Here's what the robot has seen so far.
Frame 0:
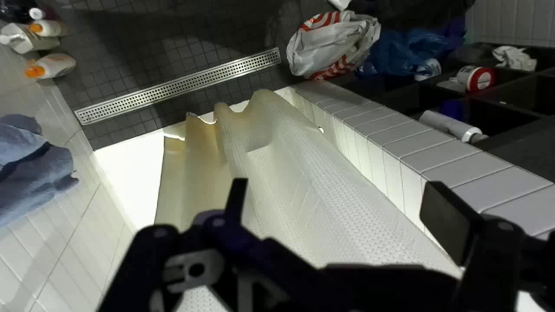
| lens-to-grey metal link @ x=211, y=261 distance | 0.11 metres |
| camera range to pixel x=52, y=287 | 0.86 metres |
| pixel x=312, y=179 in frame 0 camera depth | 0.71 metres |
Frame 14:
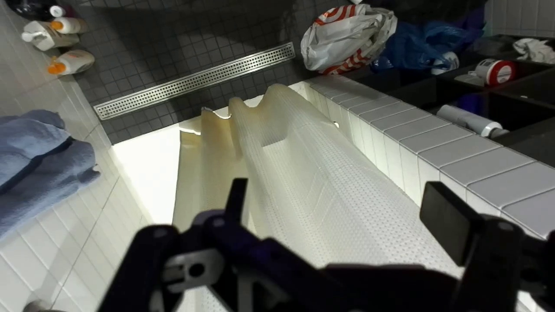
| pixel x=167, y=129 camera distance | 1.43 metres |
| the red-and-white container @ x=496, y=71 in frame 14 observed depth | 1.11 metres |
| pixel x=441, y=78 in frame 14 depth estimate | 1.18 metres |
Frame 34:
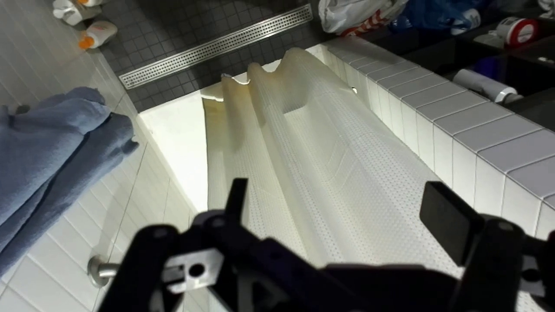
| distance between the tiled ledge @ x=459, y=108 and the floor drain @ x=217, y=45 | 1.02 metres |
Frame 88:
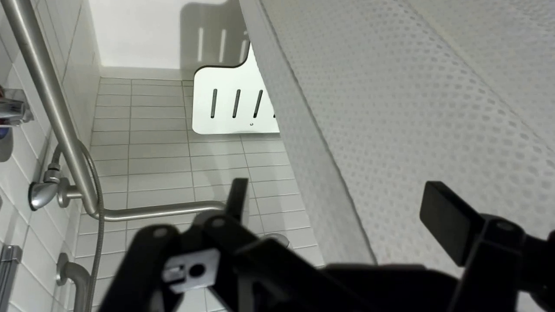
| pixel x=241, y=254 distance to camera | 0.09 metres |
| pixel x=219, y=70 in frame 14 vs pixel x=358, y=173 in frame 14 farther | Pixel x=219, y=70 in frame 14 |
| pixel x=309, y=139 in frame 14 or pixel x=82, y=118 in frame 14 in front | Pixel x=309, y=139 in frame 14 |
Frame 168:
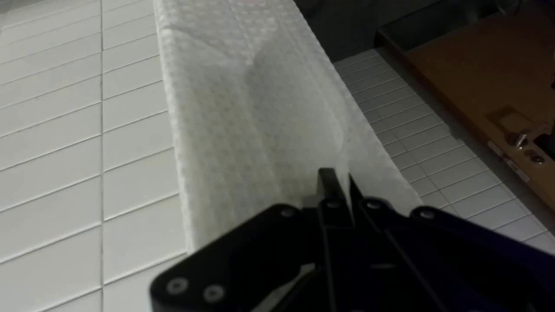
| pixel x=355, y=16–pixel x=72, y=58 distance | 1.39 metres |
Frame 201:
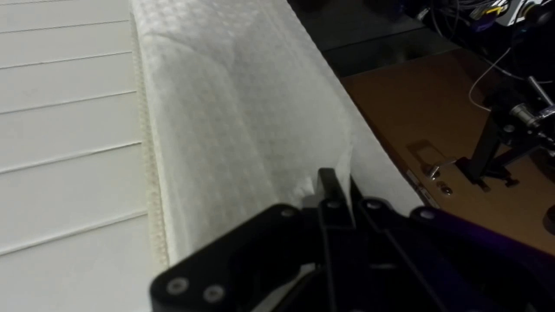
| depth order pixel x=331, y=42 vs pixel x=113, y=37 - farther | Pixel x=331, y=42 |
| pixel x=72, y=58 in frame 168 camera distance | 0.54 metres |
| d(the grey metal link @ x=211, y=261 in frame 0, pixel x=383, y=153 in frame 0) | 0.71 metres |
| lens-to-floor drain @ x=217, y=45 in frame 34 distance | 1.40 metres |
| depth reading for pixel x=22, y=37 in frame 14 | 0.97 metres |
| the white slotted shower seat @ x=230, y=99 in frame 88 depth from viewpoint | 1.20 metres |
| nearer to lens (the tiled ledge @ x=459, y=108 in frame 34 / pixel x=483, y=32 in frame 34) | The tiled ledge @ x=459, y=108 in frame 34 |
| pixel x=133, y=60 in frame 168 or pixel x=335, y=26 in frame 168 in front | Pixel x=133, y=60 in frame 168 |
